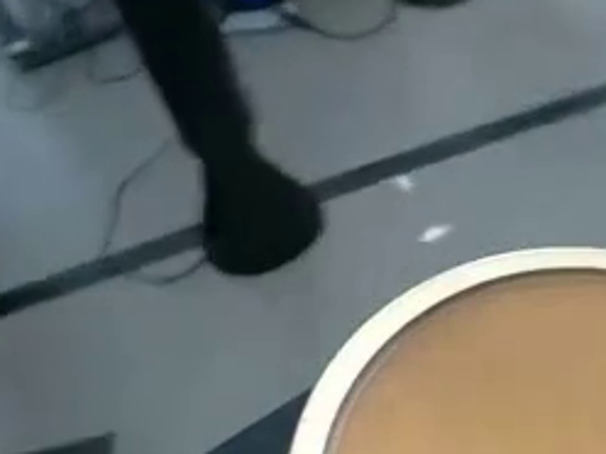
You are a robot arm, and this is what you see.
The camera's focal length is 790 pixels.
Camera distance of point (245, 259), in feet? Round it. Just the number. 6
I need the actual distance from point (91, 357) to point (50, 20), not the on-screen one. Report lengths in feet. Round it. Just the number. 4
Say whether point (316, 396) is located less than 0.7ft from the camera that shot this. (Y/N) Y
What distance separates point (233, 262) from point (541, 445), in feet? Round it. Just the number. 5
